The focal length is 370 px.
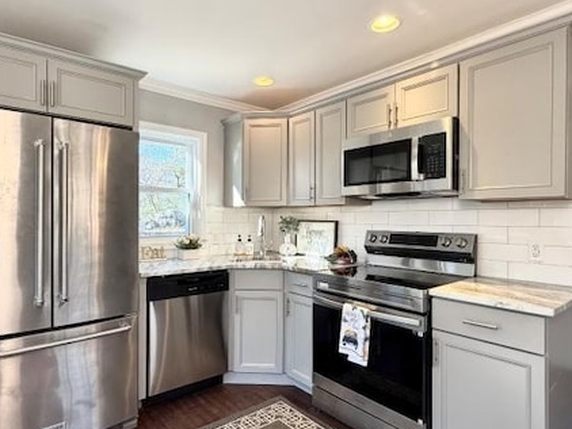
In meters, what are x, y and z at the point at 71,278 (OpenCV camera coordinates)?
(-1.20, 0.36, 2.01)

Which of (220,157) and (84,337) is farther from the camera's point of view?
(220,157)

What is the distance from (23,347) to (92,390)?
479 millimetres

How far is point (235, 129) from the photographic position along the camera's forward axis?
3.53 metres

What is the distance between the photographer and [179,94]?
3282 mm

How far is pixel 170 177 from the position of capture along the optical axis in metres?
3.37

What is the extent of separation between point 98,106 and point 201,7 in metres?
0.83

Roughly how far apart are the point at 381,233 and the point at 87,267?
6.98 feet

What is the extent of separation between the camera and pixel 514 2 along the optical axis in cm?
201

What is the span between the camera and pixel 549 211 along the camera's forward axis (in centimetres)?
221

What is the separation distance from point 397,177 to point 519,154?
0.69 meters

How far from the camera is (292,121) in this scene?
3.42 meters

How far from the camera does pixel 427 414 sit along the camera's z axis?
200 centimetres

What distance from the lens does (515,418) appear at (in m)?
1.72

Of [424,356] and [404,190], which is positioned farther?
[404,190]

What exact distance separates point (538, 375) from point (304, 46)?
7.24 ft

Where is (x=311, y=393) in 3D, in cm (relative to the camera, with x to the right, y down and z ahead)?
(18, 134, 278)

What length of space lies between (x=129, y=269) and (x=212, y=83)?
1.74 meters

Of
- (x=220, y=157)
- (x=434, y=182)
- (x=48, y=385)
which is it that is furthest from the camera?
(x=220, y=157)

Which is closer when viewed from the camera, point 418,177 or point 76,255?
point 76,255

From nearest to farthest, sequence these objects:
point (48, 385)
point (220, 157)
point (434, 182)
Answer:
1. point (48, 385)
2. point (434, 182)
3. point (220, 157)

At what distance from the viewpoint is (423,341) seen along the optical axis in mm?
1988

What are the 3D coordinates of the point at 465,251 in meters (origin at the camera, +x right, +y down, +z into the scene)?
(1.16, 0.24, 2.50)
